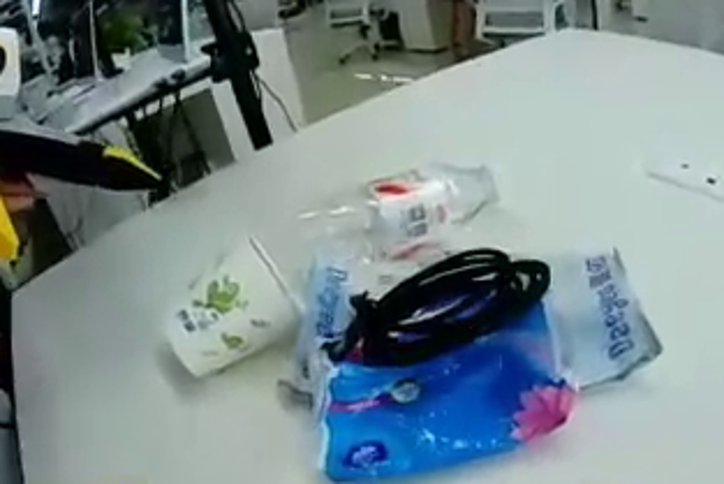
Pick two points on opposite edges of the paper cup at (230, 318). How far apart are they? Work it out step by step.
Physical size ≈ 5.8 cm
Edges: (204, 274), (251, 353)
Apparent size = √((251 - 204)² + (353 - 274)²) = 92 px
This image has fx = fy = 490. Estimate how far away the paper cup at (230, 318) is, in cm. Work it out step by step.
Depth = focal length · physical size / apparent size = 490 · 5.8 / 92 = 30.9 cm
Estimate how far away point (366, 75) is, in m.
3.705
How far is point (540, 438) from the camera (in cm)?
22.6
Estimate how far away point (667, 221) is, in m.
0.335
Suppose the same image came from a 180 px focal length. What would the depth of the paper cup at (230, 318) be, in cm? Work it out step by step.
Depth = focal length · physical size / apparent size = 180 · 5.8 / 92 = 11.3 cm
